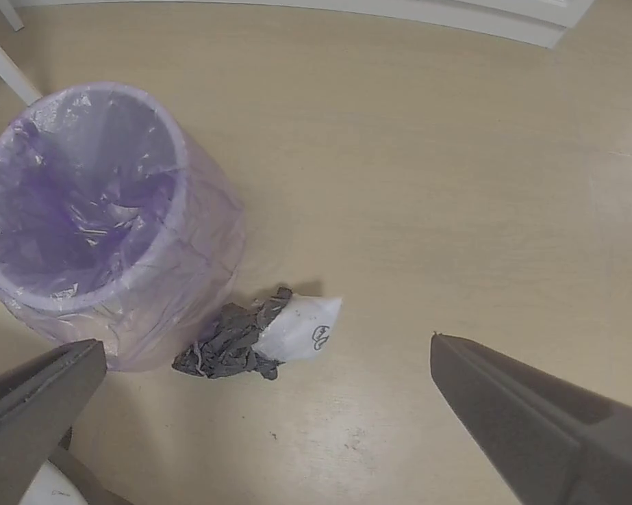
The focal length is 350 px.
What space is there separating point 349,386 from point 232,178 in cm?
34.7

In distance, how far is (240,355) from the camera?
14.71 inches

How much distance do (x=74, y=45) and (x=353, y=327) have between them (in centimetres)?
77.3

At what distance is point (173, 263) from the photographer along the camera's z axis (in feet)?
0.920

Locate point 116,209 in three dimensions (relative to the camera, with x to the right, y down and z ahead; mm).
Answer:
(-226, -41, 362)

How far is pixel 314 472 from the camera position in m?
0.464

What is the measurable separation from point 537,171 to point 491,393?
652 millimetres

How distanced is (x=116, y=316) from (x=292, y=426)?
12.07 inches

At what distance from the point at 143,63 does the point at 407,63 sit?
1.700ft

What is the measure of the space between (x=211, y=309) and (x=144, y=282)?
0.138 m

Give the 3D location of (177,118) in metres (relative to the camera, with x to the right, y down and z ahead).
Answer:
(-0.235, -0.225, 0.544)

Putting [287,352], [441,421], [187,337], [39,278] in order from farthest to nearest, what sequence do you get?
[441,421], [287,352], [187,337], [39,278]

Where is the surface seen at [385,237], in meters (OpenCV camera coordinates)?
(0.104, -0.021, 0.537)

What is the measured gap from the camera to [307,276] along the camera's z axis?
514 mm

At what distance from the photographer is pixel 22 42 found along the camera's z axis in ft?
1.780

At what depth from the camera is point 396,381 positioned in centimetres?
49.7

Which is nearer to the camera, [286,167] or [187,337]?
[187,337]

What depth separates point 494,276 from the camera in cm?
54.2

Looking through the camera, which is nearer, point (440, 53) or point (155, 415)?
point (155, 415)

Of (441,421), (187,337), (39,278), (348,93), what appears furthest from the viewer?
(348,93)

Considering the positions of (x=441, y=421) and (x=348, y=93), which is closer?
(x=441, y=421)

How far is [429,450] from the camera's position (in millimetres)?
483

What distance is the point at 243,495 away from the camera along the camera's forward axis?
1.468 ft
